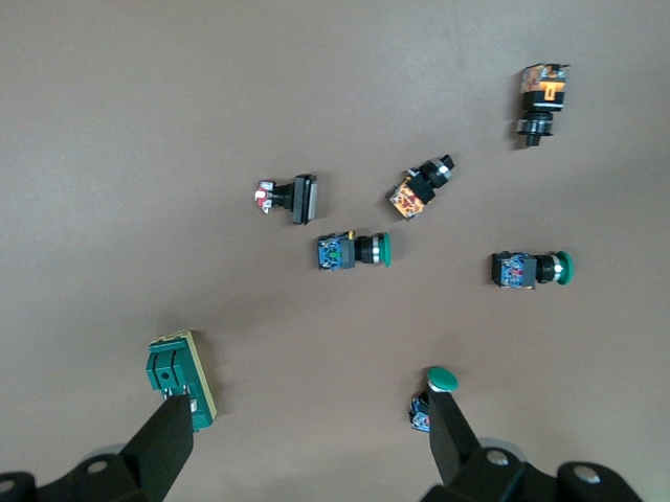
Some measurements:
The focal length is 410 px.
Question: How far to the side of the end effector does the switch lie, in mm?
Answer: left by 163 mm

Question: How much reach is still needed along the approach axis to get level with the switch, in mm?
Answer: around 280 mm

